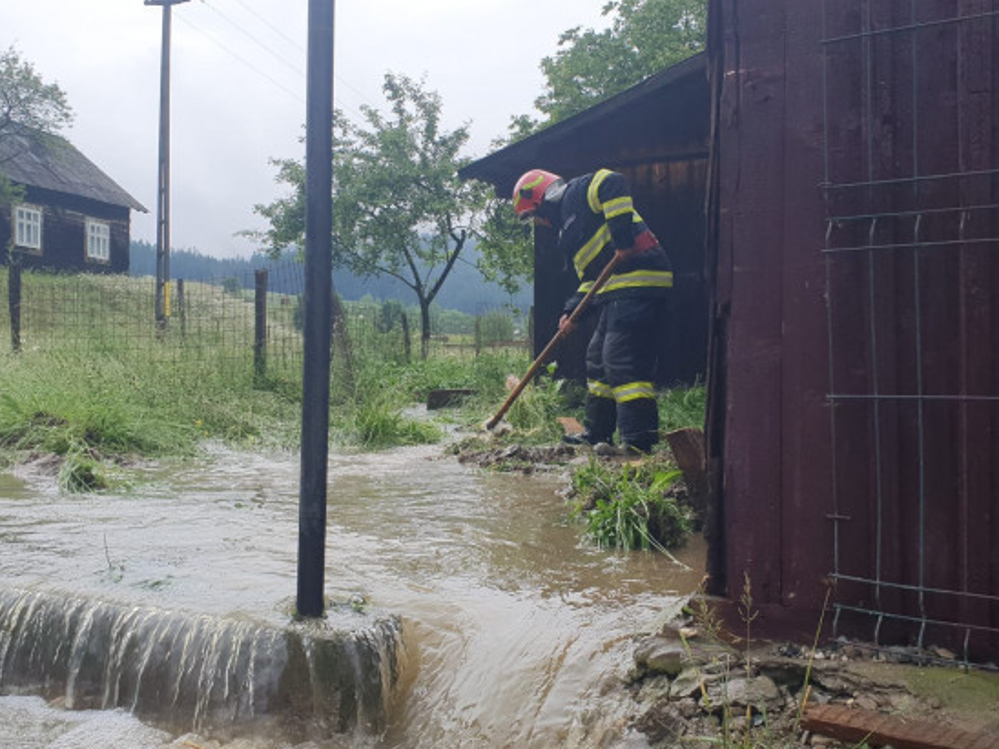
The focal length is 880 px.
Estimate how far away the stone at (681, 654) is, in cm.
258.6
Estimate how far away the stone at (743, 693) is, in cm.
237.5
